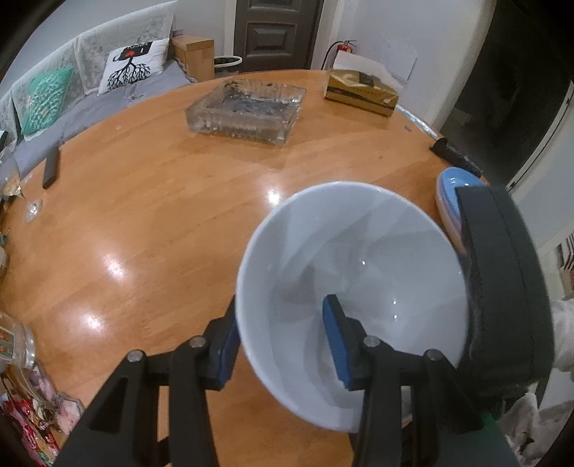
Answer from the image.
Question: Of the spot at x=252, y=327 and the spot at x=106, y=231, which is a longer way from the camera?
Answer: The spot at x=106, y=231

Question: Depth of the spot at x=351, y=162 from the viewer?
Answer: 282 millimetres

Question: How far is the spot at x=330, y=107 from where the picture was taken?
Answer: 371 millimetres

Question: Tell me the distance between the spot at x=292, y=235 and the spot at x=252, y=327.
Answer: 53 millimetres

Question: Work out whether the spot at x=112, y=250 or the spot at x=442, y=316 is the more distant one.
Answer: The spot at x=112, y=250

